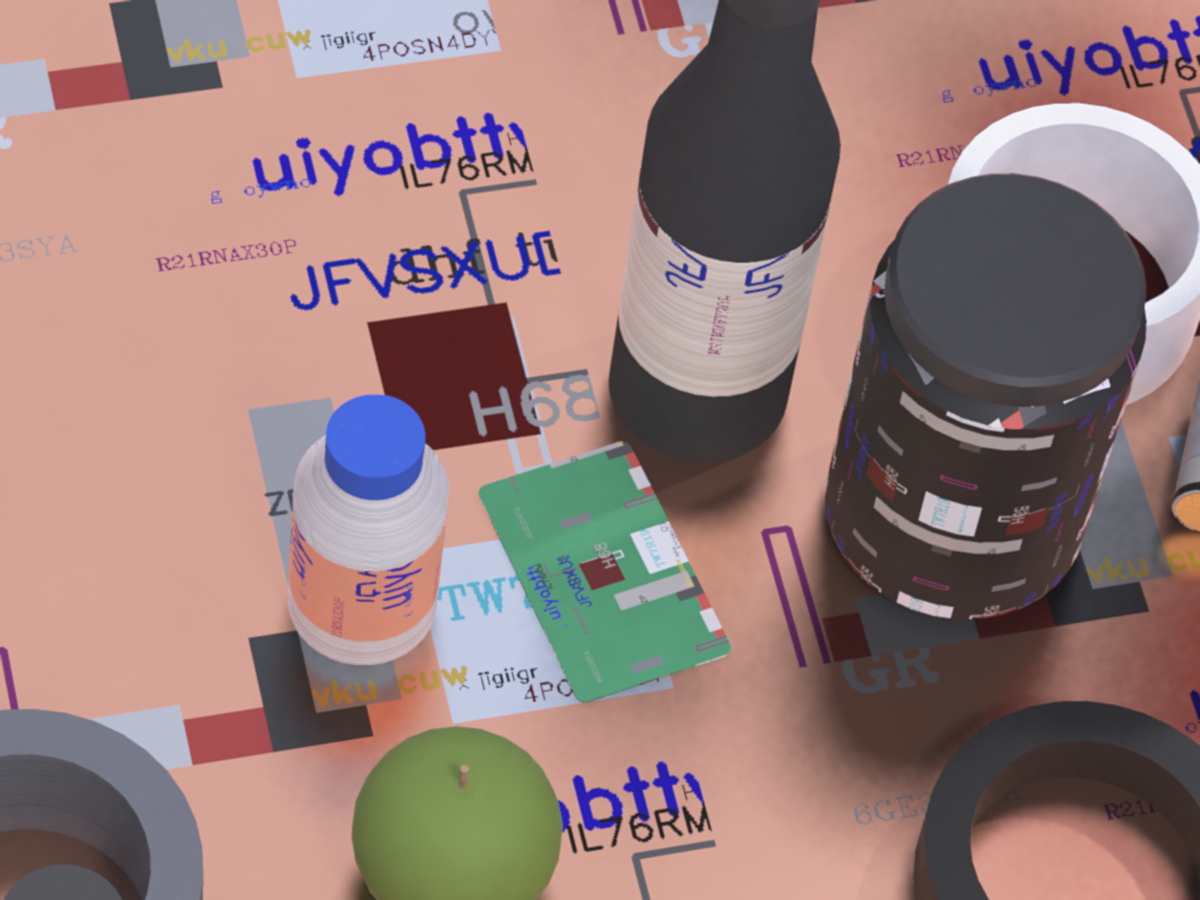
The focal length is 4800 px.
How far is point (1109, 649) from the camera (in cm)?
154.5
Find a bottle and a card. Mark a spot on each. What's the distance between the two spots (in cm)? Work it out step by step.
Bottle: at (367, 534), depth ≈ 145.8 cm
Card: at (604, 571), depth ≈ 154.4 cm
Difference in the image plane ≈ 7.3 cm
Depth difference = 154.4 − 145.8 = 8.6 cm
Distance = √(difference in the image plane² + depth difference²) = √(7.3² + 8.6²) = 11.3 cm
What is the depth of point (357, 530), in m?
1.458
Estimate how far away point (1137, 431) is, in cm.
159.1
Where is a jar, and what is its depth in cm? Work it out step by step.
Location: (985, 395)
Opposite edges: (854, 358), (1116, 433)
Span in pixels = √((1116 − 854)² + (433 − 358)²) = 273 px
Physical span ≈ 8.4 cm
Distance = focal length × physical span / span in pixels = 4800 × 8.4 / 273 = 147.7 cm
